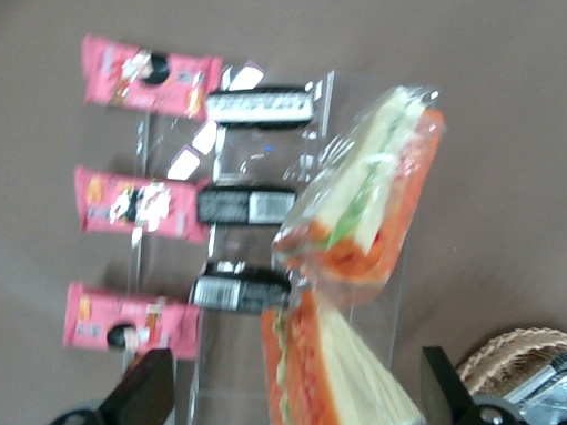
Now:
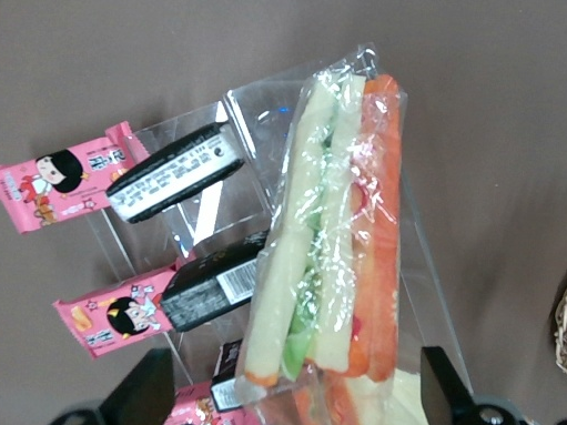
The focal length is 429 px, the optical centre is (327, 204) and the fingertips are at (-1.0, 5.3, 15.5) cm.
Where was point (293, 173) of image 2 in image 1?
[368, 134]
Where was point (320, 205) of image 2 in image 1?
[380, 158]
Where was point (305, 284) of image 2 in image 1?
[359, 195]
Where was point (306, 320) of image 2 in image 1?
[354, 213]
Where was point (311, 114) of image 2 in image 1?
[387, 108]
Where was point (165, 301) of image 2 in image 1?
[201, 196]
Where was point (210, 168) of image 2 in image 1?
[289, 115]
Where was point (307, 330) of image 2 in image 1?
[354, 218]
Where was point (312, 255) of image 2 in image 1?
[368, 181]
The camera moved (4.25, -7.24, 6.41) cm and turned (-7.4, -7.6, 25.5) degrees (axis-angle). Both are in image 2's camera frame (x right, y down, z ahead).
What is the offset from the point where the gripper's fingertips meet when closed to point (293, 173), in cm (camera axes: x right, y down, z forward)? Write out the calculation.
Match in image 1: (368, 134)
Lens distortion: small
With the camera's turn undone = (368, 134) rotated by (7.4, 7.6, -25.5) degrees = (378, 51)
Shift in y = 51 - 173 = -122 px
Pixels from centre = 51 - 204 = -153 px
Depth = (focal length * move down - pixels from centre * move ahead) / shift = (429 * (-7.24) - (-153) * 6.41) / (-122) = (-3105.96 - (-980.73)) / (-122) = -2125.23 / (-122) = 17.4 cm
Right of the camera = (x - centre x) * depth / focal length = (293 - 327) * 17.4 / 429 = -1.4 cm
Down from the camera = (y - centre y) * depth / focal length = (173 - 204) * 17.4 / 429 = -1.3 cm
From the fingertips = (right, down, depth) - fingertips = (-1.4, -1.3, 17.4) - (-1.0, 5.3, 15.5) = (-0.4, -6.6, 1.9) cm
If I closed now, would that point be between the fingertips? no
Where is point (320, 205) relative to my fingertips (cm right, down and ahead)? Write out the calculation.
Match in image 1: (380, 158)
Lens distortion: small
With the camera's turn undone = (380, 158) rotated by (7.4, 7.6, -25.5) degrees = (400, 69)
Shift in y = 69 - 205 = -136 px
Pixels from centre = 69 - 204 = -135 px
Depth = (focal length * move down - pixels from centre * move ahead) / shift = (429 * (-7.24) - (-135) * 6.41) / (-136) = (-3105.96 - (-865.35)) / (-136) = -2240.61 / (-136) = 16.5 cm
Right of the camera = (x - centre x) * depth / focal length = (320 - 327) * 16.5 / 429 = -0.3 cm
Down from the camera = (y - centre y) * depth / focal length = (205 - 204) * 16.5 / 429 = 0.0 cm
From the fingertips = (right, down, depth) - fingertips = (-0.3, 0.0, 16.5) - (-1.0, 5.3, 15.5) = (0.7, -5.3, 1.0) cm
If I closed now, would that point be between the fingertips? no
